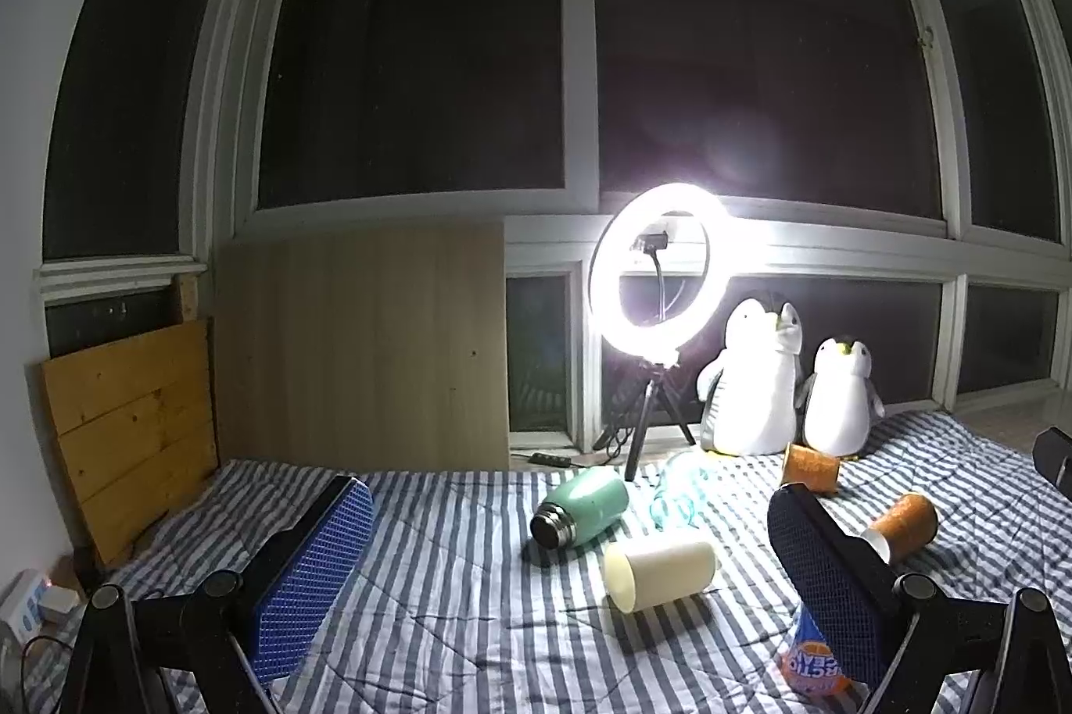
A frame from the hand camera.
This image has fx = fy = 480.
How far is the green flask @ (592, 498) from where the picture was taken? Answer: It's 55.6 centimeters away.
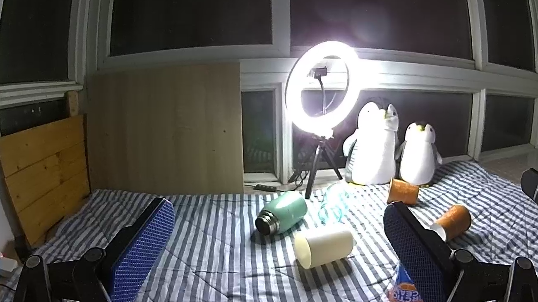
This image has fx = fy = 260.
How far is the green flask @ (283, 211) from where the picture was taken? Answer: It's 54.5 centimeters away.
